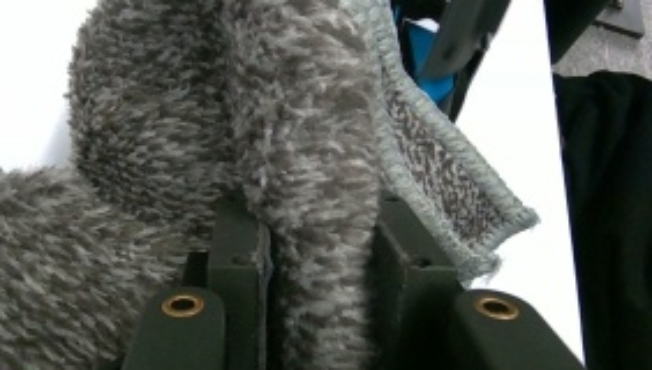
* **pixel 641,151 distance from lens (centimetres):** 31.4
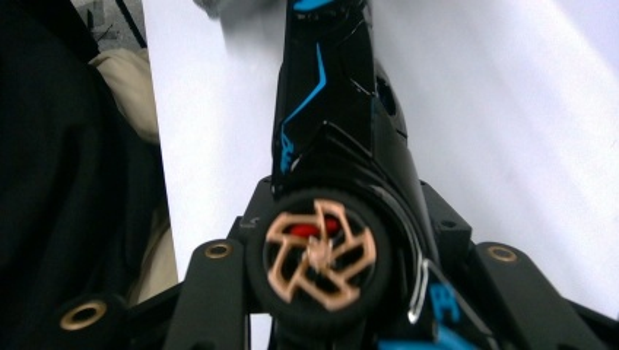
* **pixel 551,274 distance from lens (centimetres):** 11.6
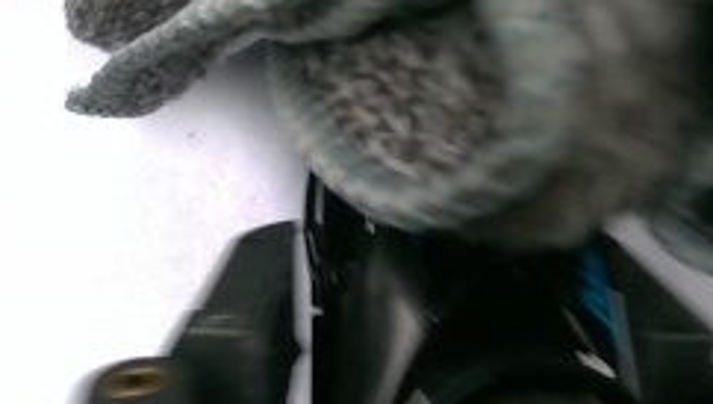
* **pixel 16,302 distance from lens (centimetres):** 13.7
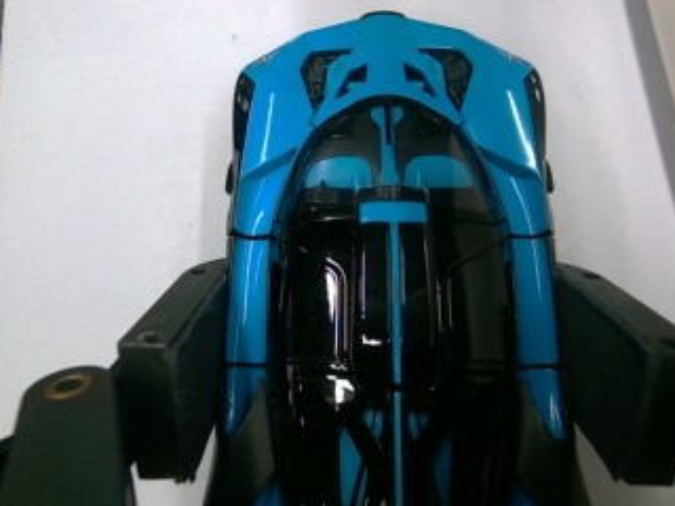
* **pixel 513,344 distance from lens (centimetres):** 7.4
